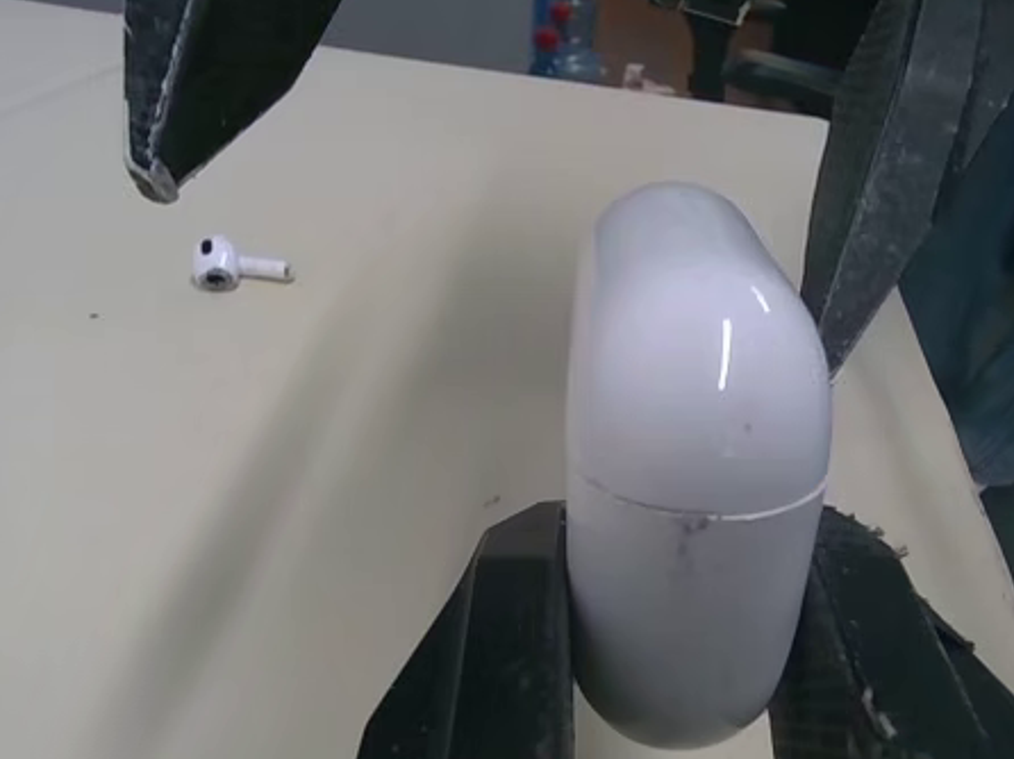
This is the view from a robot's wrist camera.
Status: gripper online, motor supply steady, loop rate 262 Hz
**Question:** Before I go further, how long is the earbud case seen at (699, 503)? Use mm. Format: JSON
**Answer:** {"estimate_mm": 49}

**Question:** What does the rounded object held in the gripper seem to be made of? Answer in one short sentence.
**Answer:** It seems to be made of glossy white plastic.

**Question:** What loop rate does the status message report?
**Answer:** 262 Hz

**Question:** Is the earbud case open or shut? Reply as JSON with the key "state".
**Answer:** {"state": "shut"}

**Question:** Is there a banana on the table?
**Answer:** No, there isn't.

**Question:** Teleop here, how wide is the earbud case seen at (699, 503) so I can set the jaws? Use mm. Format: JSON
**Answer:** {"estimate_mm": 20}

